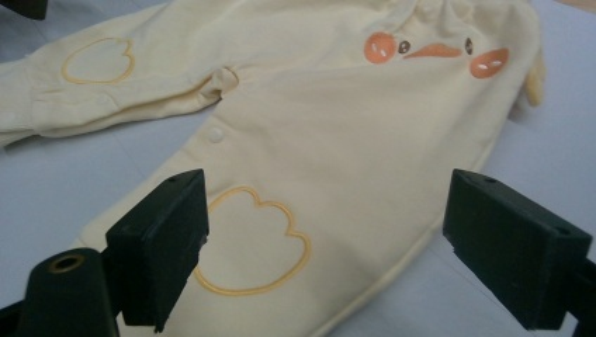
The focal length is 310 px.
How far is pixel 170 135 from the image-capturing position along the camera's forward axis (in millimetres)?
210

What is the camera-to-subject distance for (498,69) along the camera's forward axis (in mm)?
202

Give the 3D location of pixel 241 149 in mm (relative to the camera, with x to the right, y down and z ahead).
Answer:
(-34, -12, 184)

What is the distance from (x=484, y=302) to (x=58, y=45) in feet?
1.14

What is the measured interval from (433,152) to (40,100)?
0.26 meters

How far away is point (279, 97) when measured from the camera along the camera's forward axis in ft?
0.66

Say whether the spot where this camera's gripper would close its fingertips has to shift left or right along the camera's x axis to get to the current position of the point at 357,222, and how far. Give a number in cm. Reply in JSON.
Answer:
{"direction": "right", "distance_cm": 2.3}

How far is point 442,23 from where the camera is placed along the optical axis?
0.791 feet

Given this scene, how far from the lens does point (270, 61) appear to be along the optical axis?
23.5cm

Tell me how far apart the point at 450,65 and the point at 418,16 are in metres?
0.06

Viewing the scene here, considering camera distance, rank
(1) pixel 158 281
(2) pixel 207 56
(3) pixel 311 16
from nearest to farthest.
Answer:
1. (1) pixel 158 281
2. (2) pixel 207 56
3. (3) pixel 311 16

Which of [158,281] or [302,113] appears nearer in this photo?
[158,281]

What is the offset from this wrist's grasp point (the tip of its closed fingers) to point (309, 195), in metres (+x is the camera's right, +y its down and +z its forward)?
(-0.002, 0.007, 0.058)

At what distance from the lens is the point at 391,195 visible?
16.9cm

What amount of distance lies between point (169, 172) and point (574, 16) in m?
0.38

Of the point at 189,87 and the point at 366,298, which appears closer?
the point at 366,298

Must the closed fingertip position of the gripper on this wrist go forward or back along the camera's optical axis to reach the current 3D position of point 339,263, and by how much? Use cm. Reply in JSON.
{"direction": "forward", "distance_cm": 3.5}

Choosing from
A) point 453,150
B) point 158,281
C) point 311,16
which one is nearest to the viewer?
point 158,281

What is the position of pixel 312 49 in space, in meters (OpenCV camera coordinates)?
(0.013, -0.098, 0.250)

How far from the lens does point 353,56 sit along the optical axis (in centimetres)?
23.9

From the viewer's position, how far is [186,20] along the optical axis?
0.871 ft

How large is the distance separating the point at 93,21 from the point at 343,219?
324 mm

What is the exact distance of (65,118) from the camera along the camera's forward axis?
20.2 centimetres

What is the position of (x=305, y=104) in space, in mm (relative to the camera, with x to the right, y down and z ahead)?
(6, -43, 201)

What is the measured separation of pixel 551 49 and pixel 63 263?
1.138 feet

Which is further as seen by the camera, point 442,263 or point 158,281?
point 442,263

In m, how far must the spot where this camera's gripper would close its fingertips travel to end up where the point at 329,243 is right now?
0.05
